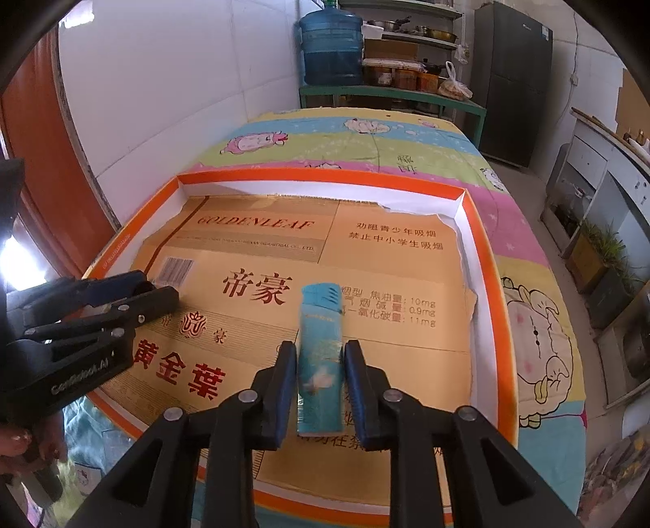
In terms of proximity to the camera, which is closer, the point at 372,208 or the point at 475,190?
the point at 372,208

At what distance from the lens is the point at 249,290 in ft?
0.517

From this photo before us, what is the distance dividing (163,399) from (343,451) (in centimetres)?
10.7

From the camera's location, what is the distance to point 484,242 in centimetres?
14.1

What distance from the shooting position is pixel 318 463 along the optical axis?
0.318 feet

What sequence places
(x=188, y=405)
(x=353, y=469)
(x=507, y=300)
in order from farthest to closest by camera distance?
(x=507, y=300) > (x=188, y=405) > (x=353, y=469)

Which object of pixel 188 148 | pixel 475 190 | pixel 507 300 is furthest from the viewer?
pixel 188 148

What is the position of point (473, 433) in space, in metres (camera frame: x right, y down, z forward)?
(0.044, 0.044, 0.053)

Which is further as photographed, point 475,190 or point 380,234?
point 475,190

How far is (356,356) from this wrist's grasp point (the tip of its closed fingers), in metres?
0.032

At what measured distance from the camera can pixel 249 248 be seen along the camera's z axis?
183mm

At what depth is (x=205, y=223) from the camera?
21.3cm

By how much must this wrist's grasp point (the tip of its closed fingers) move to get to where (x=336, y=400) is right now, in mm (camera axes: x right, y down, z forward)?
(5, 17, -22)

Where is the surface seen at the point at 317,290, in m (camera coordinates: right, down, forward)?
(-0.003, 0.004, 0.140)

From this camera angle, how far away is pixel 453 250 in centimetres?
17.4

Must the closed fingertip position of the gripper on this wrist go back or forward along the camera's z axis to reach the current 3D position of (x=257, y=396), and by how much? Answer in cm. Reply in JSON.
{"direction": "back", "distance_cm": 5.5}

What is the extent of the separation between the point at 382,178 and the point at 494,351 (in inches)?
6.27

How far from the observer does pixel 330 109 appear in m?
0.497

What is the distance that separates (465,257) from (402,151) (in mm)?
223

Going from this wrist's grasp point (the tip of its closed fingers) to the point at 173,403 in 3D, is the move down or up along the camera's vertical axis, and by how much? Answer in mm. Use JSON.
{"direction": "down", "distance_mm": 34}

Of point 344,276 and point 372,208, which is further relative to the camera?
point 372,208

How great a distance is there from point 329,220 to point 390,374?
0.132 meters

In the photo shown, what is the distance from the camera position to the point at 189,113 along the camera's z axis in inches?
12.65

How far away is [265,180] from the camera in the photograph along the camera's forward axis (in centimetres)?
22.1

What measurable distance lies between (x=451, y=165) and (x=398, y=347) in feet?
0.955

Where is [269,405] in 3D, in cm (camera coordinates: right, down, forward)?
(-1.7, 3.9, 7.3)

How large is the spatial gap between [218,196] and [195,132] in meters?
0.248
